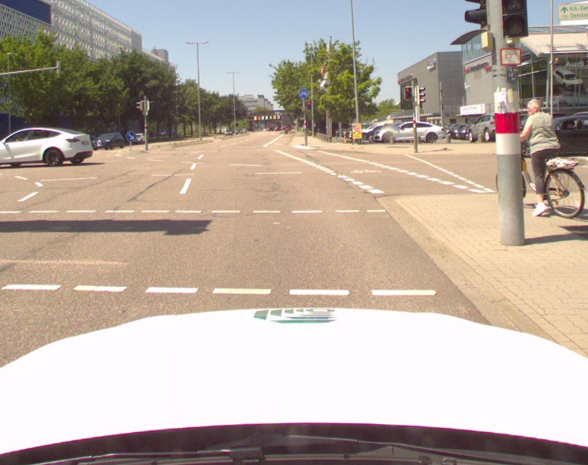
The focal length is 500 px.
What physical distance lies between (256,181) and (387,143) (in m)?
17.4

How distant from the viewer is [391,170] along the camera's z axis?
1452 cm

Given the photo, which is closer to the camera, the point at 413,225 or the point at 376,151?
the point at 413,225

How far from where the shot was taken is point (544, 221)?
23.9 ft

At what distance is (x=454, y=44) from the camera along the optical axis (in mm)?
62140

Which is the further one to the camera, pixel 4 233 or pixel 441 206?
pixel 441 206

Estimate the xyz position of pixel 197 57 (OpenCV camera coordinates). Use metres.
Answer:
(-9.77, -17.43, 48.70)

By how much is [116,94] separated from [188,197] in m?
61.6

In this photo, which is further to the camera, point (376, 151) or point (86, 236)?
point (376, 151)

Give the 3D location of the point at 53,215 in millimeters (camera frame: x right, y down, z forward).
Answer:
(-4020, -294, 8492)

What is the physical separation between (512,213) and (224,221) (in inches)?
174

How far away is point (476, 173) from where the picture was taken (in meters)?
13.4

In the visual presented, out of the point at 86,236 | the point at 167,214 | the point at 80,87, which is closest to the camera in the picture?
the point at 86,236

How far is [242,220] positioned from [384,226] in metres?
2.15

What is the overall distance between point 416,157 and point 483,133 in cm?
1043

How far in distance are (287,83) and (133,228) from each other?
194 feet

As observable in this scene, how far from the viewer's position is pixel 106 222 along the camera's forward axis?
7.91 m

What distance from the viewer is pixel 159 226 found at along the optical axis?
7478mm

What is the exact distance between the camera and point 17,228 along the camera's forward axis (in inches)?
292

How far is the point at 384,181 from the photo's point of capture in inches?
479

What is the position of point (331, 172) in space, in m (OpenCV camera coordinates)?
(1.10, -1.69, 14.36)

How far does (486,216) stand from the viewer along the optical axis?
7.74 m

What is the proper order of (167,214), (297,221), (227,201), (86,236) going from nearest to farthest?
(86,236), (297,221), (167,214), (227,201)
